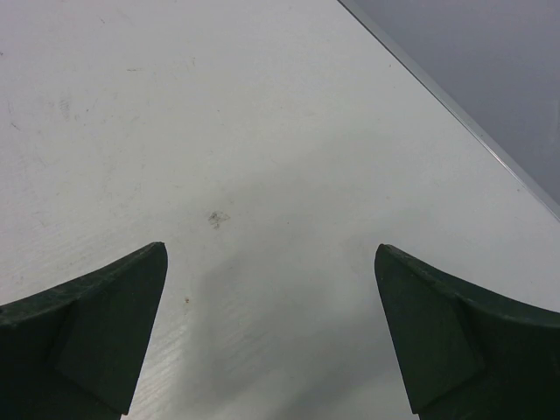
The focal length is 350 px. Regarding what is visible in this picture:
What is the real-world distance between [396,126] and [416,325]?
6.76 inches

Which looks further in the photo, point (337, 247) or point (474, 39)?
point (474, 39)

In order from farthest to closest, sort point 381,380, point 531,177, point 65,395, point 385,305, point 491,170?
1. point 531,177
2. point 491,170
3. point 381,380
4. point 385,305
5. point 65,395

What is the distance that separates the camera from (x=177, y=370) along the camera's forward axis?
179 millimetres

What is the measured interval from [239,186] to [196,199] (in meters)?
0.03

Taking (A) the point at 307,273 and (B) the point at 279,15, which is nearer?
(A) the point at 307,273

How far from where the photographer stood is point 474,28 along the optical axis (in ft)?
0.80

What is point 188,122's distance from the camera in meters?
0.24

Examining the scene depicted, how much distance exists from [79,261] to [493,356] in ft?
0.69

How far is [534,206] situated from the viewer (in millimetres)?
222

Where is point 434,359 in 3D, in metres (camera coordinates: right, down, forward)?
(0.044, 0.042, 0.096)

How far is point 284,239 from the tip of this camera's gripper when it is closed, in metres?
0.06

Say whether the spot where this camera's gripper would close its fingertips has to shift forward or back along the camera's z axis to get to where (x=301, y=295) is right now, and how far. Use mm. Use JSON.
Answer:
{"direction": "forward", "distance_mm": 47}

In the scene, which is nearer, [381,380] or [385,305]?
[385,305]

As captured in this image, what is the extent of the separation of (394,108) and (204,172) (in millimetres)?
145

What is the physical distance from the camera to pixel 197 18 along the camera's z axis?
0.28m

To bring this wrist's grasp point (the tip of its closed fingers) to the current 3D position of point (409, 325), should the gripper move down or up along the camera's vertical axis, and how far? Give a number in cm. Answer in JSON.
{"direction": "down", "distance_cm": 2.0}

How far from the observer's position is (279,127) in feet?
0.80

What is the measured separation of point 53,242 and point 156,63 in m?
0.15

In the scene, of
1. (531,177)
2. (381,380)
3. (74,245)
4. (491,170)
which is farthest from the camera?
(531,177)

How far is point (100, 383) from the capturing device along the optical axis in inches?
3.66

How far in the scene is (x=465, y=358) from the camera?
0.08m

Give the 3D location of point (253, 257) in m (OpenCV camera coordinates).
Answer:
(-0.015, 0.029, 0.205)

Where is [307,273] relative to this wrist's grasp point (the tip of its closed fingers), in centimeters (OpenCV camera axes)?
(2.0, 1.9, 5.2)

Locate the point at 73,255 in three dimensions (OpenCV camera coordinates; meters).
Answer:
(-0.122, 0.028, 0.203)

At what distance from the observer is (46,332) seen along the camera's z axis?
0.07 metres

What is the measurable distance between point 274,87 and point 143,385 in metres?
0.21
